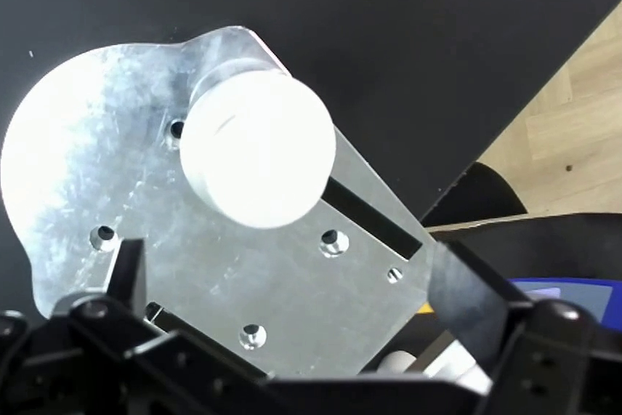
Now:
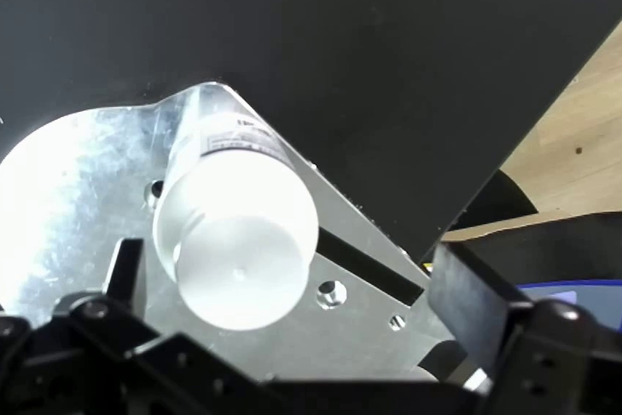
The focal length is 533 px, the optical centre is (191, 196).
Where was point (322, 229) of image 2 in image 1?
[331, 178]
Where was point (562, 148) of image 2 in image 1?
[552, 165]
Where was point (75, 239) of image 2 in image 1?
[94, 171]
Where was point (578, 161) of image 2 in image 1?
[567, 179]
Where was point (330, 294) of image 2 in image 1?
[332, 245]
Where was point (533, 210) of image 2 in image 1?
[523, 210]
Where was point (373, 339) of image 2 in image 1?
[371, 290]
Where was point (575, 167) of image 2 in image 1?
[563, 184]
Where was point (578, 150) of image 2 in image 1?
[568, 168]
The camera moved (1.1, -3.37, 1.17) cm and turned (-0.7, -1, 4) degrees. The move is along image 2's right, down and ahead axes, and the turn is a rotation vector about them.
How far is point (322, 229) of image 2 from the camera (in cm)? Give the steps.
Match in image 1: (331, 178)
Lens distortion: small
Corrected for the turn = (331, 178) rotated by (0.7, 1, -4) degrees = (339, 161)
Parallax in y = 161 - 229 = -68 px
Pixels from centre = 161 - 196 = -35 px
Depth = (focal length · move down - pixels from centre · move ahead) / parallax = (533 · (-3.37) - (-35) · 1.17) / (-68) = (-1796.21 - (-40.95)) / (-68) = -1755.26 / (-68) = 25.8 cm
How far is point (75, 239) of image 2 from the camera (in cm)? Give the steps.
Match in image 1: (94, 171)
Lens distortion: small
Corrected for the turn = (94, 171) rotated by (0.7, 1, -4) degrees = (102, 171)
Parallax in y = 171 - 239 = -68 px
Pixels from centre = 171 - 196 = -25 px
Depth = (focal length · move down - pixels from centre · move ahead) / parallax = (533 · (-3.37) - (-25) · 1.17) / (-68) = (-1796.21 - (-29.25)) / (-68) = -1766.96 / (-68) = 26.0 cm
